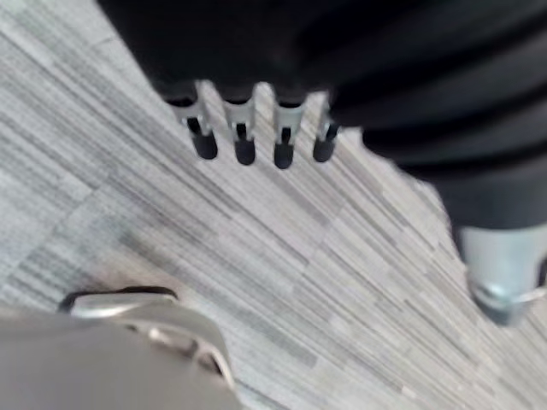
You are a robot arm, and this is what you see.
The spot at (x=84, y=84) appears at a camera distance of 48 centimeters.
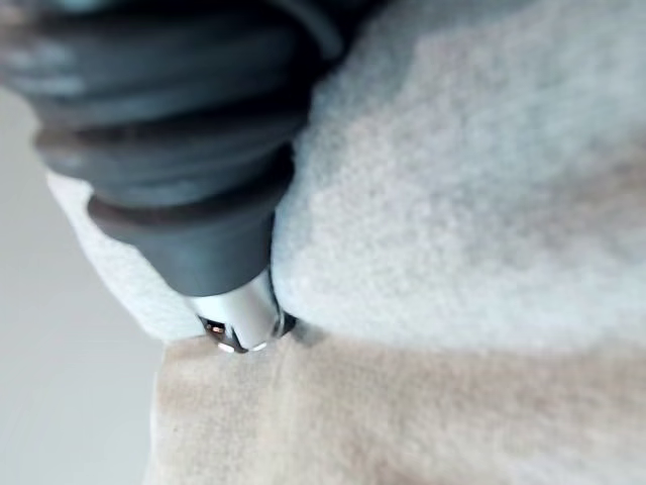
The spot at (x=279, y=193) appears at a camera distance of 6 centimeters.
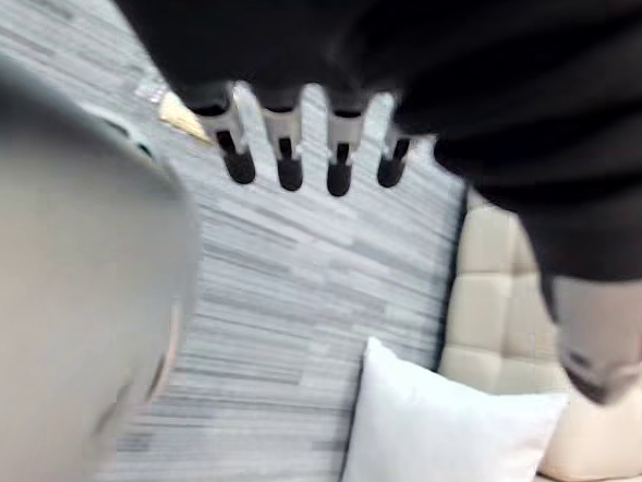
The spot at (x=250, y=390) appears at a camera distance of 58 centimeters.
